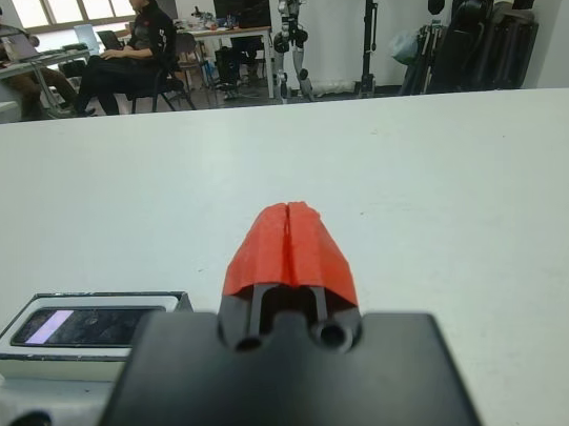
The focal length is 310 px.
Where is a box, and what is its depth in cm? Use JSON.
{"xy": [2, 359], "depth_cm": 16.8}
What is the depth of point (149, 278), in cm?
24.1
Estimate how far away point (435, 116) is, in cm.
50.7
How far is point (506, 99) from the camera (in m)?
0.556
